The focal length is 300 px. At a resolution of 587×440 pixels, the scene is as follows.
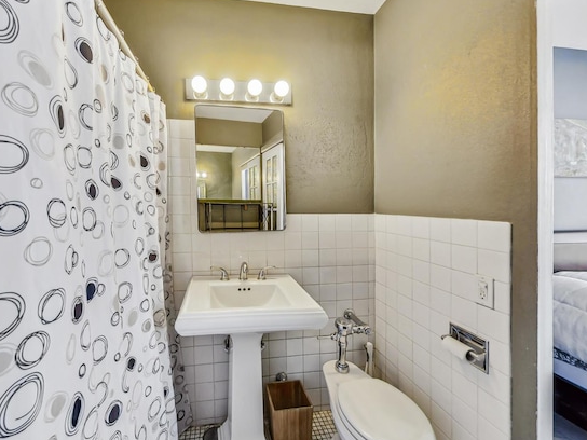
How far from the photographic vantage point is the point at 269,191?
1.81 m

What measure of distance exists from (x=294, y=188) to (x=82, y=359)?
55.1 inches

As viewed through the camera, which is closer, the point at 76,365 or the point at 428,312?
the point at 76,365

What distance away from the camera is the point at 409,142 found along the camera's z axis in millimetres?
1628

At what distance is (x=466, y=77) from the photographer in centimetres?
125

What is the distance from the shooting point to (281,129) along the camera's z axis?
5.95 feet

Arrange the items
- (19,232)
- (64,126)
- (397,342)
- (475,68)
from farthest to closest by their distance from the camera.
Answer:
(397,342) → (475,68) → (64,126) → (19,232)

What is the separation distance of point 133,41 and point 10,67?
1.48 m

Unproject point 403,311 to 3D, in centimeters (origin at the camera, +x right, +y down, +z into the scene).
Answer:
(59, 50, 169)

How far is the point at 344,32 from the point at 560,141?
1392 mm

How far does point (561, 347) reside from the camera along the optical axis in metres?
1.48

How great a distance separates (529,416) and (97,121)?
1.60 meters

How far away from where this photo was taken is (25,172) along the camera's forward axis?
47 centimetres

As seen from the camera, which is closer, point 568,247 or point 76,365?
point 76,365

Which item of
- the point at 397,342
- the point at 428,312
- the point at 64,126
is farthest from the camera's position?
the point at 397,342

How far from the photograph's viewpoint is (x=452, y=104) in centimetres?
133

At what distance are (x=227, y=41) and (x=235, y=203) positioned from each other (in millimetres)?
943

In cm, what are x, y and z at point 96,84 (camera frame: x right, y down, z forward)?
(-51, -35, 77)

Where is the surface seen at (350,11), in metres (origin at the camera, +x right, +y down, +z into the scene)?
(0.35, -1.29, 1.89)

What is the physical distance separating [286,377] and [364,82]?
1891 millimetres

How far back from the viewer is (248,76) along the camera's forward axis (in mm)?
1789

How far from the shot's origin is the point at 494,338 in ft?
3.74

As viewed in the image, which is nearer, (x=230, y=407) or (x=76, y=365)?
(x=76, y=365)
